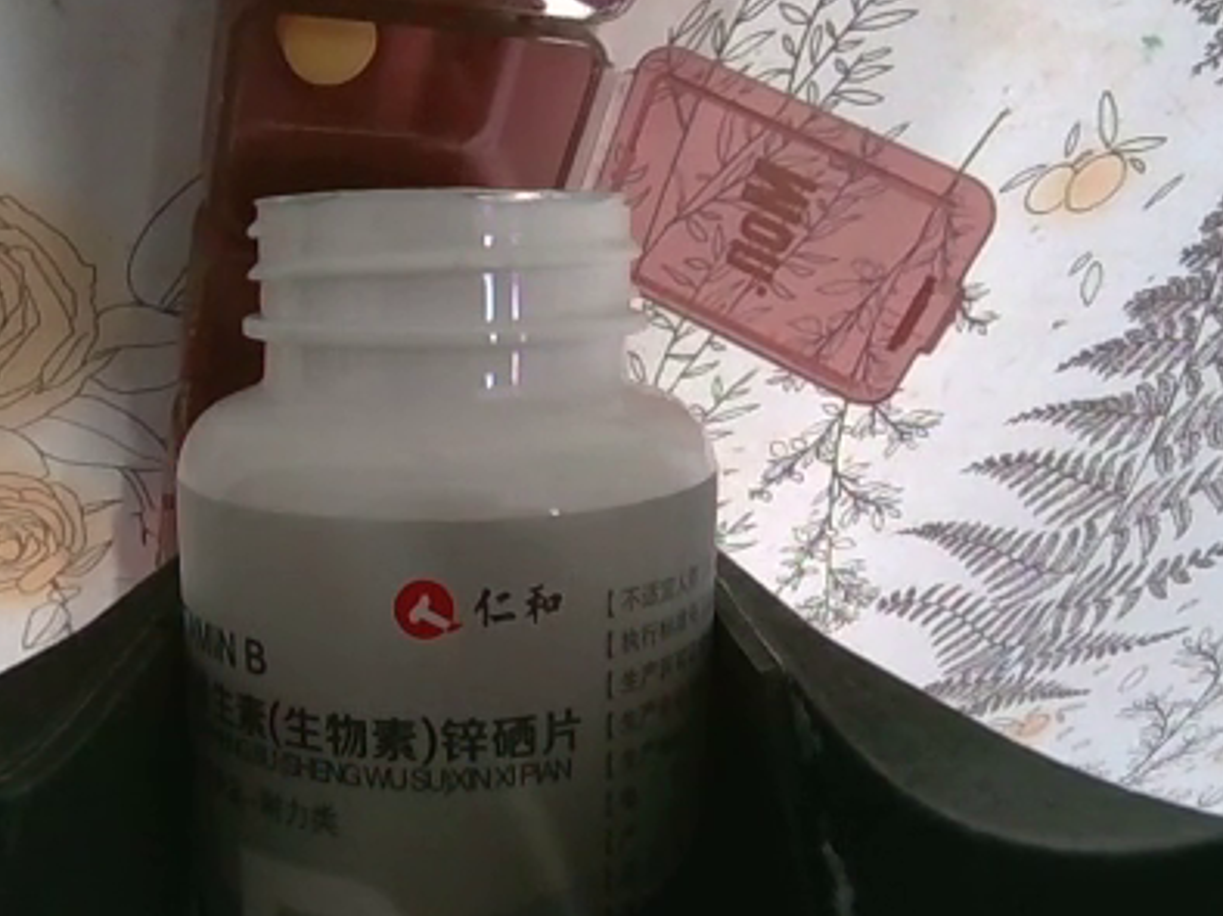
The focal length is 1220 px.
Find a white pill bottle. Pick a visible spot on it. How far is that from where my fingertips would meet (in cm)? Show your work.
Where the fingertips would meet: pixel (455, 556), depth ~ 14.9 cm
White pill bottle: pixel (448, 526), depth ~ 9.2 cm
Forward = object depth - fingertip depth = 9.2 - 14.9 = -5.7 cm
Right of the fingertips ~ 0.0 cm
Down from the fingertips ~ -1.0 cm
Total distance = sqrt(forward**2 + right**2 + down**2) = sqrt((-5.7)**2 + 0.0**2 + (-1.0)**2) = 5.8 cm
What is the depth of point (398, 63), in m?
0.118
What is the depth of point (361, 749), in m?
0.095
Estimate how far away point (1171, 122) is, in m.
0.178
